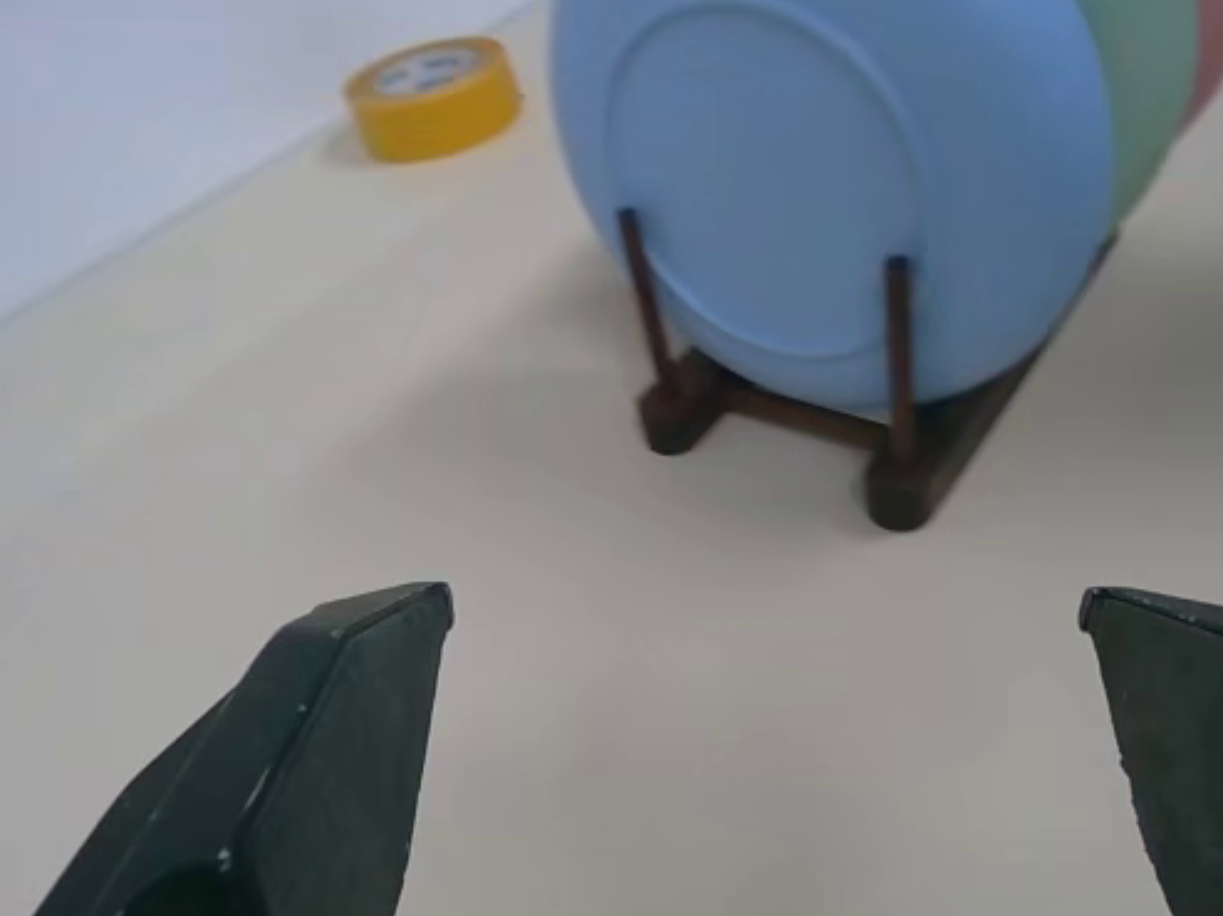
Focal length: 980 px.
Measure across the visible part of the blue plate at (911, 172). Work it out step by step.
True size ≈ 15.2 cm
Edge pixels: (573, 172), (1112, 172)
Apparent size = 1112 − 573 = 539 px
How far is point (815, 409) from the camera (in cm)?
33.9
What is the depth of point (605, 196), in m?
0.295
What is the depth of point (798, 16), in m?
0.224
